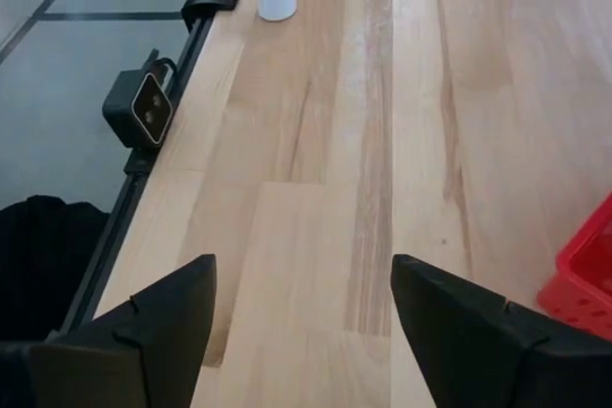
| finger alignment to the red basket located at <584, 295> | 5.1 inches right, 1.5 inches down |
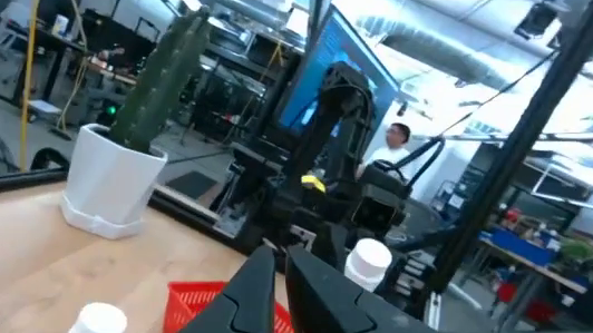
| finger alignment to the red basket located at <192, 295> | 2.8 inches left, 7.8 inches down |
